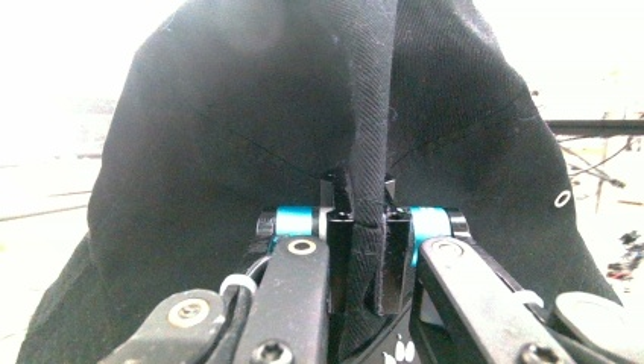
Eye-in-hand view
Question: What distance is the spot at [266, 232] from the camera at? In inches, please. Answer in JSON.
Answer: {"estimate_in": 3.4}

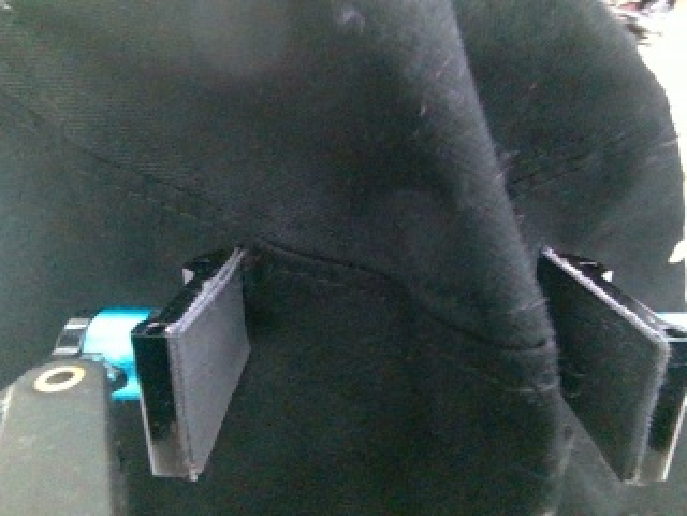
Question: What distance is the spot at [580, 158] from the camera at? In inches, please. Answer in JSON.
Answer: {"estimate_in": 4.9}

